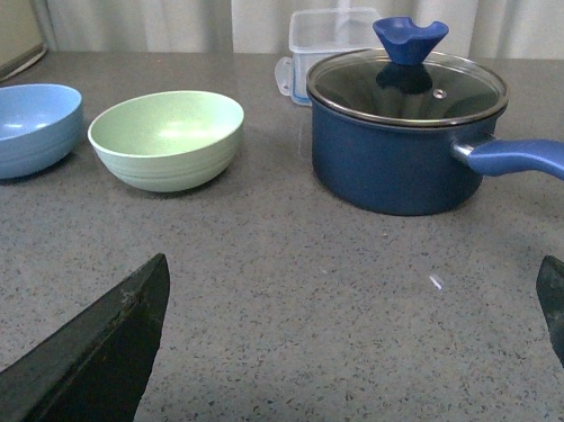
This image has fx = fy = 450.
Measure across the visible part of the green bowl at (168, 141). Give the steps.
Real size ≈ 12.6 cm
Edges: (90, 141), (241, 141)
Size in the image = 241 - 90 = 151 px
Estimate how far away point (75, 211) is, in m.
0.38
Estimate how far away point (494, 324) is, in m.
0.28
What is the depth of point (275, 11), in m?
0.72
